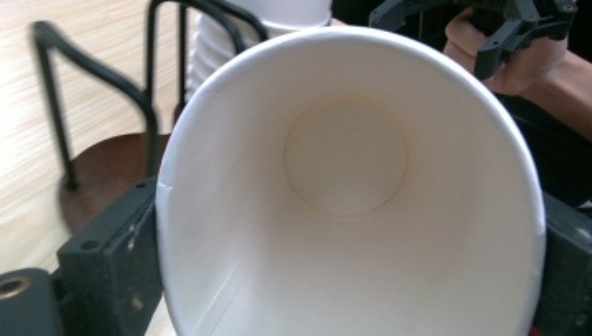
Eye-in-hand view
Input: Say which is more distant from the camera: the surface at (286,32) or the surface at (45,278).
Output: The surface at (286,32)
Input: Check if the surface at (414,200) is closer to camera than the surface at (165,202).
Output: No
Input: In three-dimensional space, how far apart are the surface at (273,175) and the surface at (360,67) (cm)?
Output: 5.6 centimetres
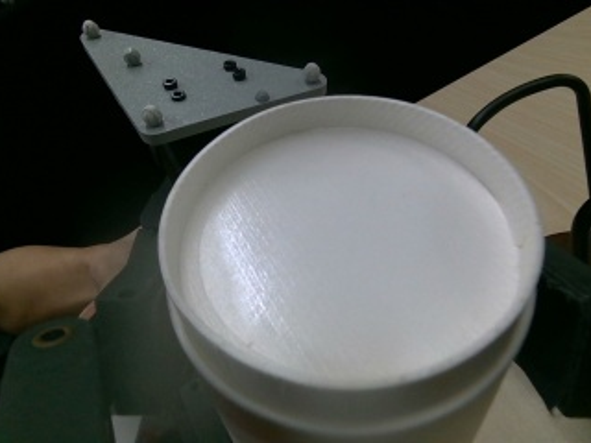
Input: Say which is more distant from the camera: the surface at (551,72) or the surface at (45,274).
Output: The surface at (551,72)
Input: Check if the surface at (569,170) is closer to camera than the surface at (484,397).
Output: No
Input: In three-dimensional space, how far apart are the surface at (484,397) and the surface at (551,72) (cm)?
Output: 47.6 centimetres
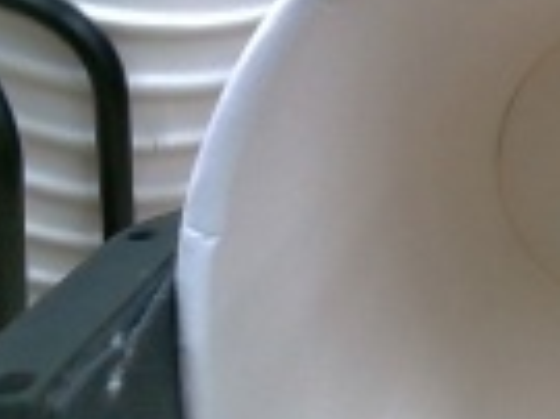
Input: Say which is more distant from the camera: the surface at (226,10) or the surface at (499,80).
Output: The surface at (226,10)
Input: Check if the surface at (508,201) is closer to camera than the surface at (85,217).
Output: Yes
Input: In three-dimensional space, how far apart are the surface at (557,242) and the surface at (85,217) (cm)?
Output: 10.8 centimetres
